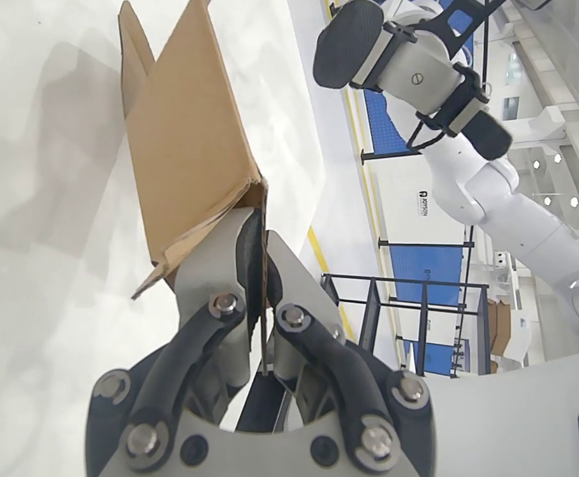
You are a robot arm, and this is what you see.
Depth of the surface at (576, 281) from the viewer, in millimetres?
approx. 462 millimetres
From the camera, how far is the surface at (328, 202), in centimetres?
approx. 255.8 centimetres
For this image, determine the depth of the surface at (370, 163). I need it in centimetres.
approx. 364.2 centimetres
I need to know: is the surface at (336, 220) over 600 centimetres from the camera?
no
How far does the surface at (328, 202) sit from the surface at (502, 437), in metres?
approx. 2.239 metres
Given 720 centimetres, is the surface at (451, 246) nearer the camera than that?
yes
